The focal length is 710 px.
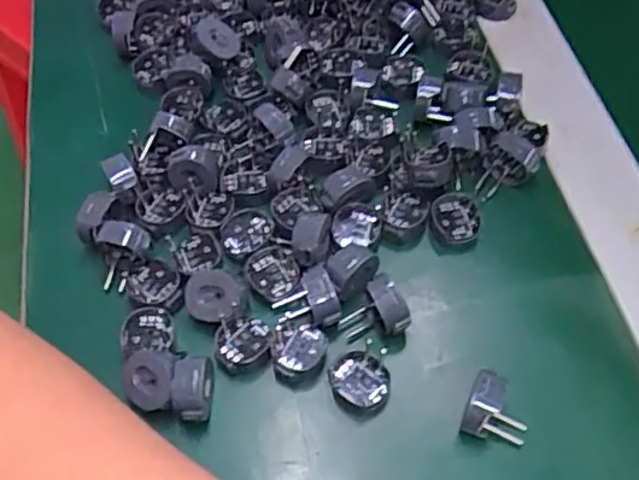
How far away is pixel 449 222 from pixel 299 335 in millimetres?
102

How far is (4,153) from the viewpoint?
1.432 meters

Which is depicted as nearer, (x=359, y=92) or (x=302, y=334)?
(x=302, y=334)

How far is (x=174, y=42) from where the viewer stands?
0.461m

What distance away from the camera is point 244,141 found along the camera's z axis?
1.323 ft

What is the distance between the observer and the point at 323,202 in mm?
379

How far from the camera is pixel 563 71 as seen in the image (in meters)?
0.441

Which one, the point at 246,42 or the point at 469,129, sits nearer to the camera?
the point at 469,129

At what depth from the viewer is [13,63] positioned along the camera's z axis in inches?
36.65

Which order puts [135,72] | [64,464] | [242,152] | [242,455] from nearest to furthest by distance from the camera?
1. [64,464]
2. [242,455]
3. [242,152]
4. [135,72]

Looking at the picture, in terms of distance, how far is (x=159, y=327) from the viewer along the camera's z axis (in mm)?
349

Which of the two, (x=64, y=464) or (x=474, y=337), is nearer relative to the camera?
(x=64, y=464)

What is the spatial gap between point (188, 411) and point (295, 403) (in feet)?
0.167

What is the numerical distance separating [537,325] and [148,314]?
19.3cm

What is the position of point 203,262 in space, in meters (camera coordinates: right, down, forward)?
(-0.060, 0.011, 0.365)

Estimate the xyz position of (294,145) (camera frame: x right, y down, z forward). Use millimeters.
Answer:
(-14, -52, 392)

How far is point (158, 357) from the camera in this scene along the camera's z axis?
32.8 centimetres

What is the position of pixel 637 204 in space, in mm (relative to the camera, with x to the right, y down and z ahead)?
(176, -20, 394)

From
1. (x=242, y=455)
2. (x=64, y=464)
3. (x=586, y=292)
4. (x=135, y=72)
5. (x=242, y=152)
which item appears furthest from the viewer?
(x=135, y=72)

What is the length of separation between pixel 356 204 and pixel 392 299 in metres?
0.066

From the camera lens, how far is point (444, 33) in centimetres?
46.1

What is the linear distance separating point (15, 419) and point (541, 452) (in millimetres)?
219

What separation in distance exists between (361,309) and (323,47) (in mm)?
187
